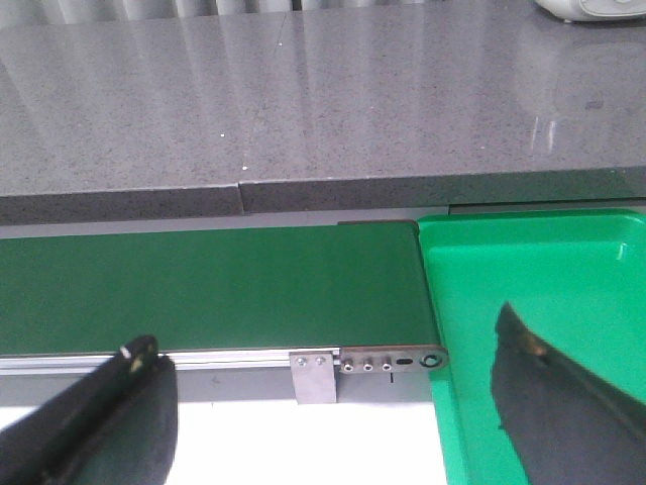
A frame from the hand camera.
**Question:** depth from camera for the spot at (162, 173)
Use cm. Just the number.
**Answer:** 54.6

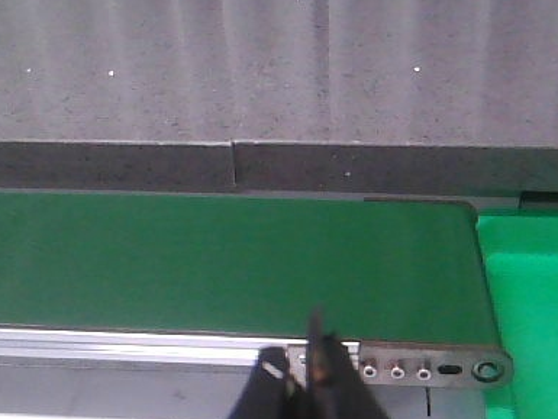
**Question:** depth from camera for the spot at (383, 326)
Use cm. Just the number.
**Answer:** 39.9

